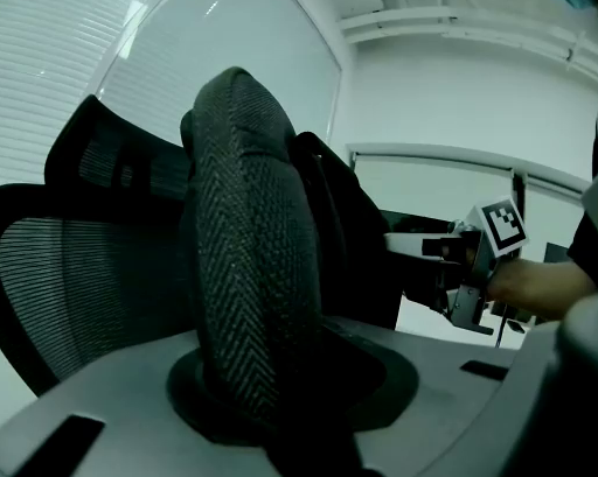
Figure out whether pixel <395, 155> or pixel <216, 219> is nearer the camera. Pixel <216, 219>.
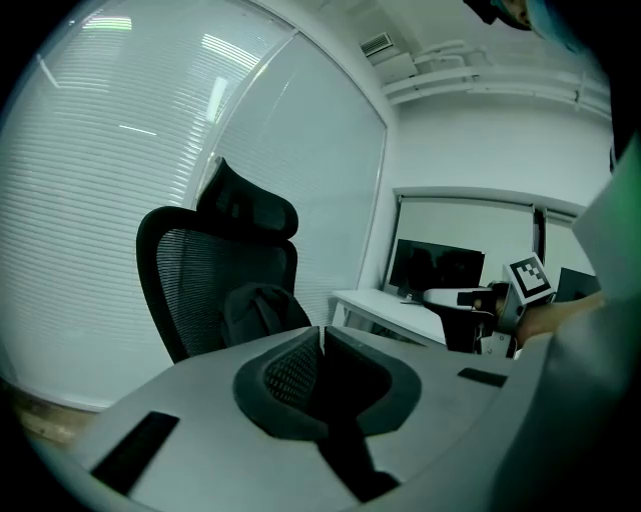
Figure out whether the dark bag at <258, 311> or pixel <415, 329> is nearer the camera. The dark bag at <258, 311>.
